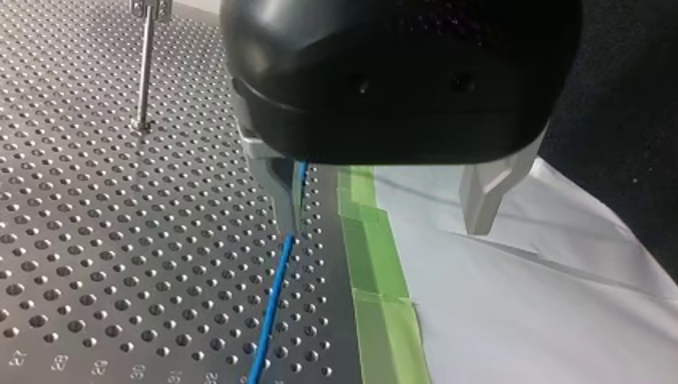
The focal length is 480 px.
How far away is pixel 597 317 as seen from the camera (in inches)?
18.13

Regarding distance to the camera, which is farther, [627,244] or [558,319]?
[627,244]

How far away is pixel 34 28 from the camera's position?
557mm

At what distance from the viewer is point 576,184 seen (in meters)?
0.722

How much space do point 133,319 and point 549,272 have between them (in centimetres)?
39.2

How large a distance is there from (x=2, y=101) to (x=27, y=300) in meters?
0.236

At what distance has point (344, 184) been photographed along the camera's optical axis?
499mm

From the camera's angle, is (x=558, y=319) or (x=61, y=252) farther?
(x=558, y=319)

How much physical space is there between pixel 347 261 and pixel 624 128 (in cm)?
47.6

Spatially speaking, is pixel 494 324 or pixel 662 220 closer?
pixel 494 324

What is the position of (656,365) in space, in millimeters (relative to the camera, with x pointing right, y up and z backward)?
(275, -140, -428)

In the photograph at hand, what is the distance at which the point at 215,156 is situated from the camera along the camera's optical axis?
1.526 feet

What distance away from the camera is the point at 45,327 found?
275mm

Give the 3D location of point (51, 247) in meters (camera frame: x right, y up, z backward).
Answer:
(-0.192, -0.026, -0.320)

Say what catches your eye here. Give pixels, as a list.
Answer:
- thin blue cable (275, 295)

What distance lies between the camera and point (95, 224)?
1.141 feet

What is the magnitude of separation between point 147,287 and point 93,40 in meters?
0.399

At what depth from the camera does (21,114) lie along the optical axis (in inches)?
16.66
